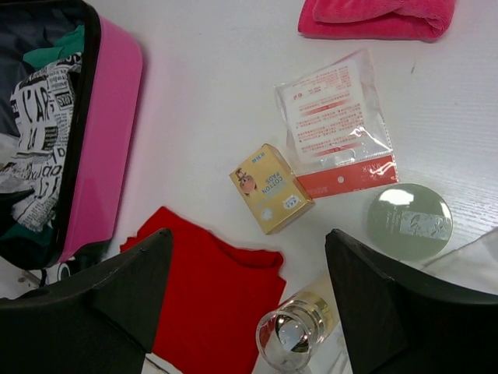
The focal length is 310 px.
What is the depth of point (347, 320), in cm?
11.8
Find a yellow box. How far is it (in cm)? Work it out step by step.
Pixel: (271, 188)
Endpoints: (248, 158), (291, 221)
Size in pixels = √((291 − 248)² + (221 − 158)²) = 76 px
Actual size ≈ 9.3 cm
Depth = focal length × actual size / size in pixels = 310 × 9.3 / 76 = 37.9 cm
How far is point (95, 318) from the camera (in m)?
0.076
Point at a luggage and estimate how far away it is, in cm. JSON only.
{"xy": [105, 132], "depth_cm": 46.5}
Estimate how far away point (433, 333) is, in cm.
6.2
